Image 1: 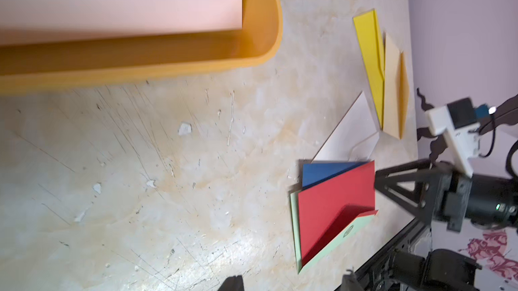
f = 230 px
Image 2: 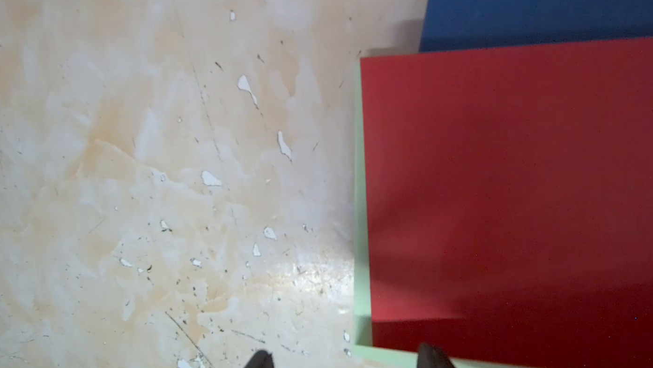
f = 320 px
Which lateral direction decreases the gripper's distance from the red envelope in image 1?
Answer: Right
